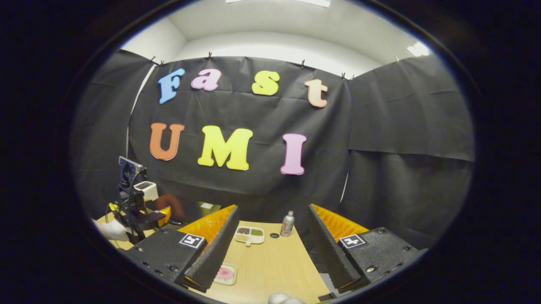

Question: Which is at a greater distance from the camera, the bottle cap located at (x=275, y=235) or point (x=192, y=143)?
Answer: point (x=192, y=143)

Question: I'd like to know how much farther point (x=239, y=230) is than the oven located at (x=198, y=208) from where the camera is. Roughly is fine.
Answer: around 11 cm

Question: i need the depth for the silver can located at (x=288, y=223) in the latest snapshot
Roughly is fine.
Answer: around 61 cm

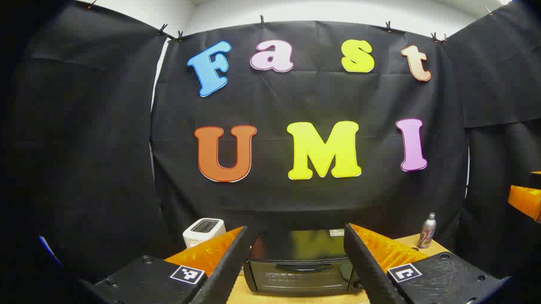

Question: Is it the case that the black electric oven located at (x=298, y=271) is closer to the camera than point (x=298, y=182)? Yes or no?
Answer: yes

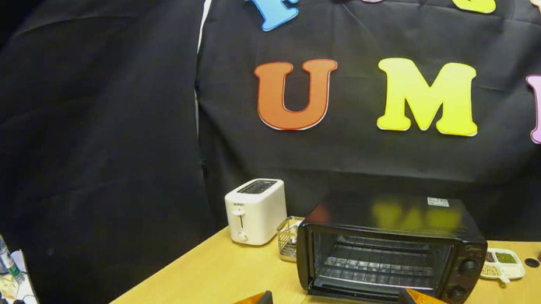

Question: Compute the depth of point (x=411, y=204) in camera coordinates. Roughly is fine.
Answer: around 43 cm

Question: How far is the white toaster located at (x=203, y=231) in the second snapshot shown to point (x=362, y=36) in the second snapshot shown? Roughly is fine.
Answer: around 137 cm

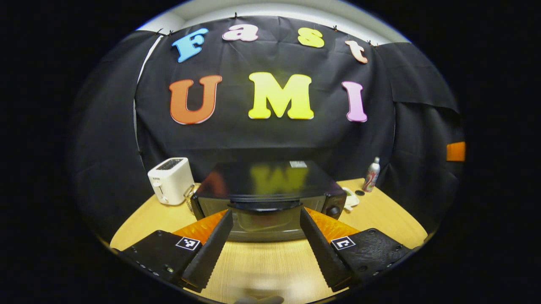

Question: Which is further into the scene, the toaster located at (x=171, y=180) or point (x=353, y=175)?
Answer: point (x=353, y=175)

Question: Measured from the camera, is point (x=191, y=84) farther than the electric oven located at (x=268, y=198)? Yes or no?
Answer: yes

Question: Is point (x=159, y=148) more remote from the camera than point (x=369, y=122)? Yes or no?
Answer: no

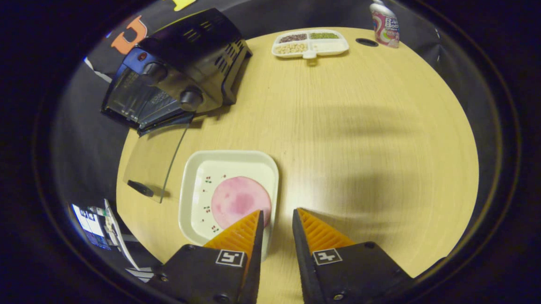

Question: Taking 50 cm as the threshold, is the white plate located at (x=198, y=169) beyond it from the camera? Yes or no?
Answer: no

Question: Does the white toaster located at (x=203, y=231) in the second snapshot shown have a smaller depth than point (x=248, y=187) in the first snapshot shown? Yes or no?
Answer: yes

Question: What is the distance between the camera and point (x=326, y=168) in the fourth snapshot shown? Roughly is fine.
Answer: around 73 cm

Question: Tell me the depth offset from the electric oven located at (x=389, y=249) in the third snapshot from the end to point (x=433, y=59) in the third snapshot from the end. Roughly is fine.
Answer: around 19 cm

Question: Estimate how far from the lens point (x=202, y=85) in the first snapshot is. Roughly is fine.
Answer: around 78 cm

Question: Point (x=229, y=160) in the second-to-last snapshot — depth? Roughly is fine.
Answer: around 66 cm

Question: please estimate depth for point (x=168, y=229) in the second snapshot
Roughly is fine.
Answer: around 87 cm

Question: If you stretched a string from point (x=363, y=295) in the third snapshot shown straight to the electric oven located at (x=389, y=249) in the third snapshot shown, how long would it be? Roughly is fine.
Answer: around 17 cm

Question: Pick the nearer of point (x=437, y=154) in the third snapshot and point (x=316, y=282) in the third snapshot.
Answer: point (x=316, y=282) in the third snapshot

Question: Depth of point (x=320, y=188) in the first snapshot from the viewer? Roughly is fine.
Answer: around 84 cm

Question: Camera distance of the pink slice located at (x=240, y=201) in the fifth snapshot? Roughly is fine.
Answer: around 16 cm

